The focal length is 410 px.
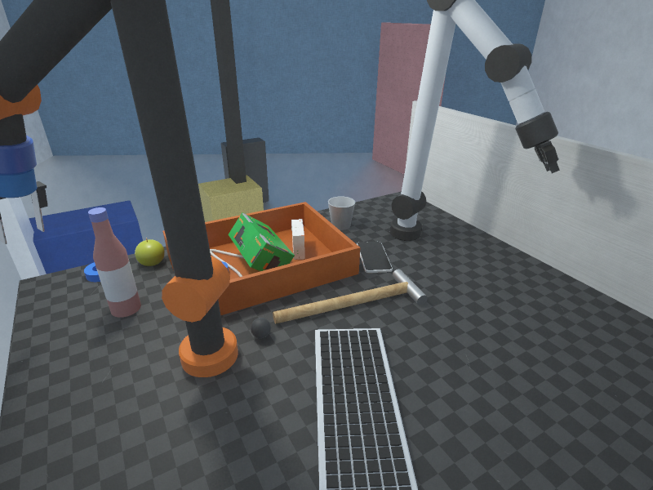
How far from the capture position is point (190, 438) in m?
0.609

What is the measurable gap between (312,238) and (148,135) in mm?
666

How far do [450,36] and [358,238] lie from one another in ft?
1.782

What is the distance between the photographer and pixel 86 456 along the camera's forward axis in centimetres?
58.5

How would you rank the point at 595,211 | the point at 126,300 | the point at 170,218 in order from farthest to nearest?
the point at 595,211, the point at 126,300, the point at 170,218

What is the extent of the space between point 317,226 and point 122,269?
50.9 centimetres

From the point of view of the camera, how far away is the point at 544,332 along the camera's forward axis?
820 millimetres

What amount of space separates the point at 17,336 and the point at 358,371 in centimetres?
67.0

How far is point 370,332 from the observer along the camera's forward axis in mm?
790

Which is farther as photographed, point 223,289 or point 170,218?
point 223,289

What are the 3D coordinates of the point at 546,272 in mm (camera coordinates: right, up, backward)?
(548, -68, -1012)

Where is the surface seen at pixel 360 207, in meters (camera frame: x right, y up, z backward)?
(0.112, 0.126, -1.343)

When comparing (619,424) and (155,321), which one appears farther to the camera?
(155,321)

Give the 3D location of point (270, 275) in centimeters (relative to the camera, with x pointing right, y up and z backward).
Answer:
(-12.0, -6.6, -87.3)

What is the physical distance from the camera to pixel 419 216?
128.2 cm

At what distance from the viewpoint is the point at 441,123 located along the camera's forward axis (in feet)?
4.082

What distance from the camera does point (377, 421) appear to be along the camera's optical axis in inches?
24.34

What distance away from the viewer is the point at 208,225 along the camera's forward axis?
1.067 m

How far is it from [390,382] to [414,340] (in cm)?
13.3

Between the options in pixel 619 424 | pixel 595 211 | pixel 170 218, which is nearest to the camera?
pixel 170 218

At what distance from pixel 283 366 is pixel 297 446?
0.160 m

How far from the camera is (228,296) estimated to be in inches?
33.26

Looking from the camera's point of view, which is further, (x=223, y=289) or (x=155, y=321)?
(x=155, y=321)
